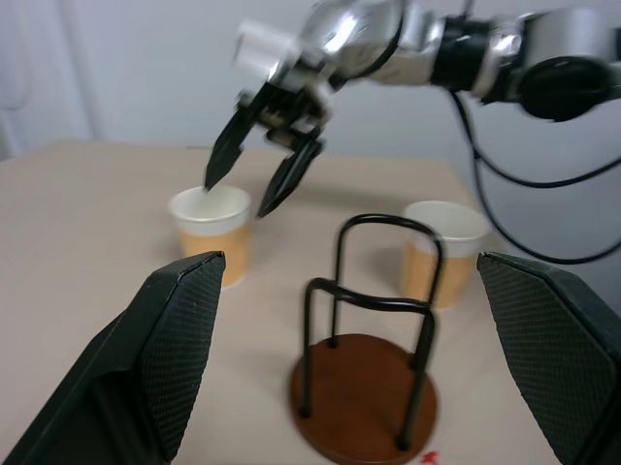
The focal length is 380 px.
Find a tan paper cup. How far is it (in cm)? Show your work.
Pixel: (201, 227)
Edge pixels: (180, 235), (249, 236)
Size in the image = sqrt((249 - 180)^2 + (236 - 235)^2) = 69 px
Actual size: about 6.3 cm
Distance = focal length * actual size / size in the image = 380 * 6.3 / 69 = 34.7 cm
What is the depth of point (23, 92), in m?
0.886
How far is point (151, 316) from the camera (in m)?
0.066
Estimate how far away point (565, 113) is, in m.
0.308
